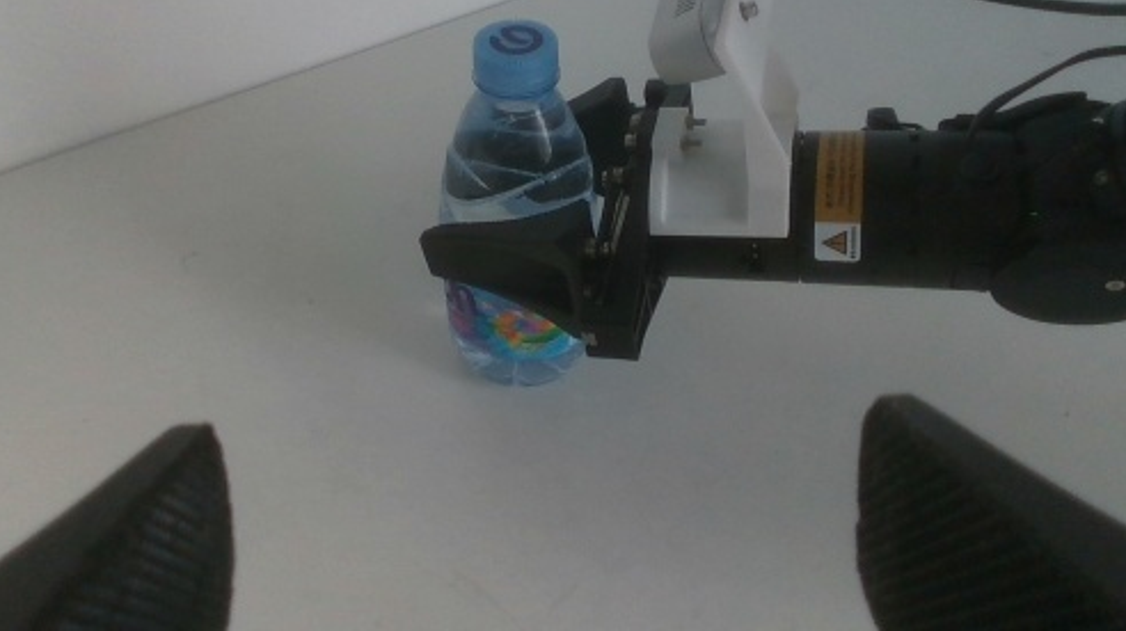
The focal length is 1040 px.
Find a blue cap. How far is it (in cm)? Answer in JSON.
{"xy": [513, 46], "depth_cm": 35.5}
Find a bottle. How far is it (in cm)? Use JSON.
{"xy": [518, 170], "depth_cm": 37.3}
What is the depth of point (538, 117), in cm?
36.5
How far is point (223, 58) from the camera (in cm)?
61.6
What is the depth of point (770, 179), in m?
0.34
